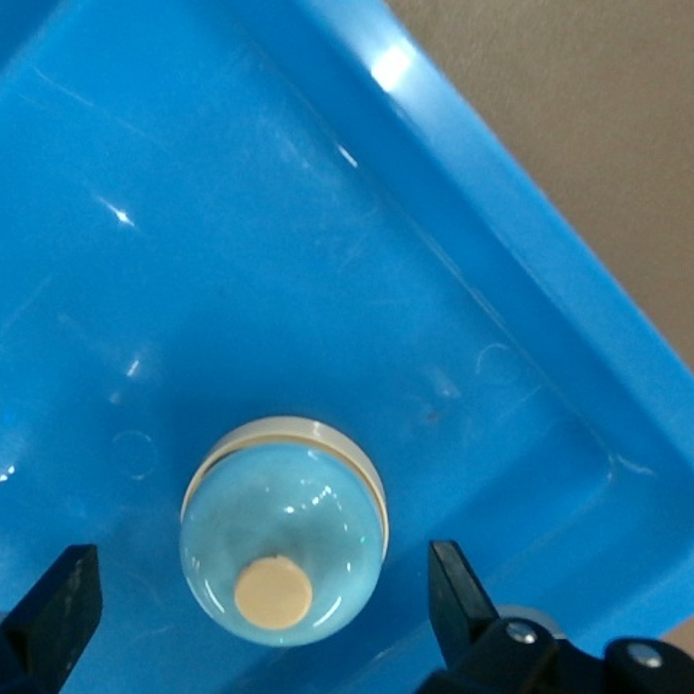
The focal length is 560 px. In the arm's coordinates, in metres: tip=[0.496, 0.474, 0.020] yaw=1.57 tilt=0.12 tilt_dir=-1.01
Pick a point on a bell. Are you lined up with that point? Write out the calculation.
Bell: at (285, 524)
Going straight down, the gripper lands at: (262, 553)
Offset right in the picture ≈ 0.008 m
Offset up in the picture ≈ 0.016 m
Picture right, in the arm's axes = (cos(yaw), sin(yaw)) = (cos(1.57), sin(1.57)) = (0.001, 1.000)
Picture up, in the arm's axes = (-sin(yaw), cos(yaw)) = (-1.000, 0.001)
Move = offset right · picture right + offset up · picture up = 0.008 · (0.001, 1.000) + 0.016 · (-1.000, 0.001) = (-0.016, 0.008) m
New position = tip + move = (0.496, 0.474) + (-0.016, 0.008) = (0.480, 0.482) m
Length of the move = √((-0.016)² + 0.008²) = 0.018 m
Lined up (within 0.02 m)? 0.018 < 0.02, so yes
